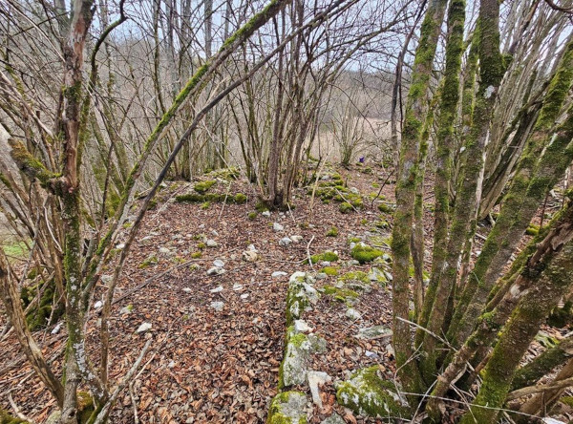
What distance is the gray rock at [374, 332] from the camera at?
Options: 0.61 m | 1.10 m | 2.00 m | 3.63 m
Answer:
2.00 m
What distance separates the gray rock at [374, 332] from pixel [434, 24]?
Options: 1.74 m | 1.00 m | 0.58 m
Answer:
1.74 m
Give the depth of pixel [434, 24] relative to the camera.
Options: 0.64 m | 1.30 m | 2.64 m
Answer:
1.30 m
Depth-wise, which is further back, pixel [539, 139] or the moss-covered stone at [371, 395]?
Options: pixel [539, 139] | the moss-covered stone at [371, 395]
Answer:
the moss-covered stone at [371, 395]
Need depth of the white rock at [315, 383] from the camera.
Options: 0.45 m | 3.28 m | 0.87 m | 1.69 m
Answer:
1.69 m
